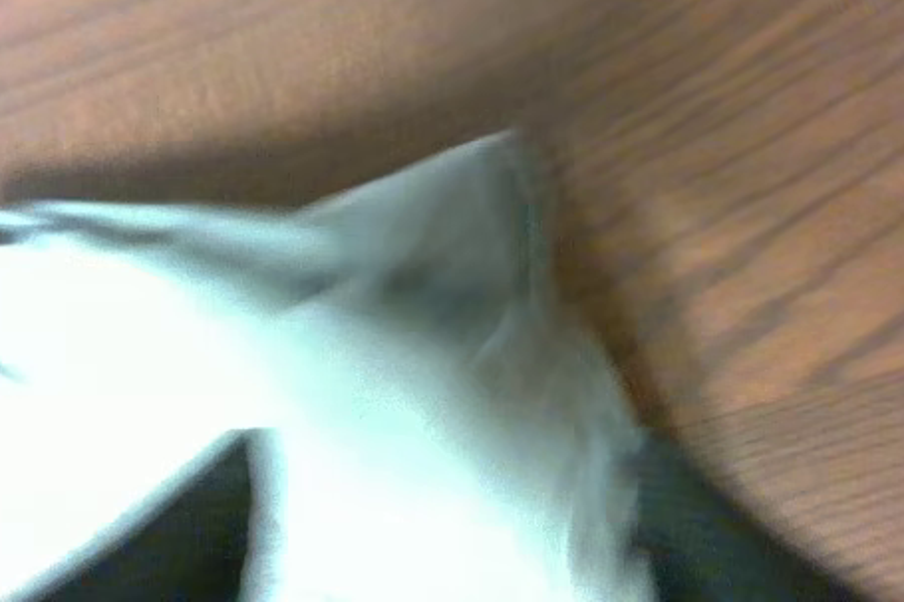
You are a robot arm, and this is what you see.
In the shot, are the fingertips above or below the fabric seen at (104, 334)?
below
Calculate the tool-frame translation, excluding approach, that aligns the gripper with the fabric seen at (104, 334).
13.3 cm to the left and 6.6 cm down
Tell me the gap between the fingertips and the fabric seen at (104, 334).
20.5 cm
